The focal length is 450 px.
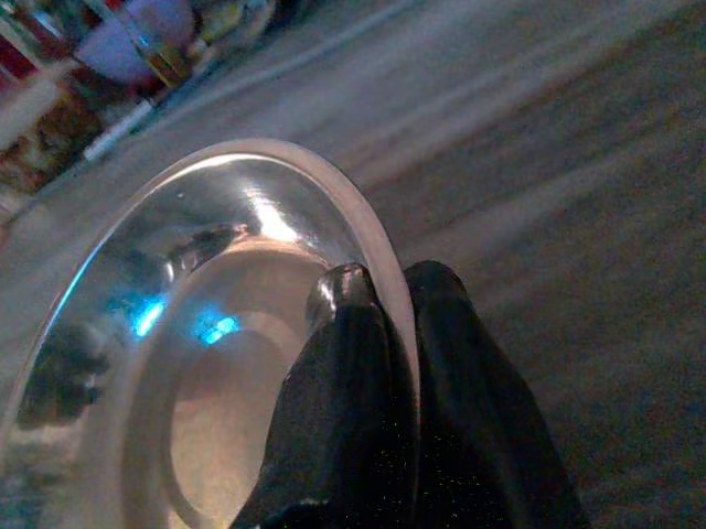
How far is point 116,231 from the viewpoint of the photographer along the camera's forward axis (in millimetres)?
161

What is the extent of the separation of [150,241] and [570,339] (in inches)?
5.58

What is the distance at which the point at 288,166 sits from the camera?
0.12 meters

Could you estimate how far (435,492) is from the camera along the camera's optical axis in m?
0.06

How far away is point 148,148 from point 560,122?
13.69 inches

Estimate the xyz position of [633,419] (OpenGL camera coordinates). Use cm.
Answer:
(6.2, -3.5, -9.8)

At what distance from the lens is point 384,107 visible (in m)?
0.22

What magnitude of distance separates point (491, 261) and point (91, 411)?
5.97 inches

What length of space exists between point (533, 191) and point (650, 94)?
48 mm

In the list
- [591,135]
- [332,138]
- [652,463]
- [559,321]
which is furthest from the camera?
[332,138]

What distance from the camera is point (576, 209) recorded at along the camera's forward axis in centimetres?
13.4

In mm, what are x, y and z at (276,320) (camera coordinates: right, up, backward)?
(-25, -20, -147)

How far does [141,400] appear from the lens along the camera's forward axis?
16.5 centimetres

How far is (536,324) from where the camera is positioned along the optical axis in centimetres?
12.2

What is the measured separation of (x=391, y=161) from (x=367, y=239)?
10.9 centimetres

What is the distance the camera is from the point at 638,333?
0.11 metres

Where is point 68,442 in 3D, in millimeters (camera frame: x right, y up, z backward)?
(-100, -64, -158)

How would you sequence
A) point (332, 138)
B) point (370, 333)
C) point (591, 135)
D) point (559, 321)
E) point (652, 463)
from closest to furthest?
point (370, 333), point (652, 463), point (559, 321), point (591, 135), point (332, 138)

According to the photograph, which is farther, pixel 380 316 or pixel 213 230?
pixel 213 230

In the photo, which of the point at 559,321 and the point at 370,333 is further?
the point at 559,321

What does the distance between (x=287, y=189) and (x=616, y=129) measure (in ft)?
0.35

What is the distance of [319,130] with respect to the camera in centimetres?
24.3

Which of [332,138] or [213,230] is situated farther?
[332,138]
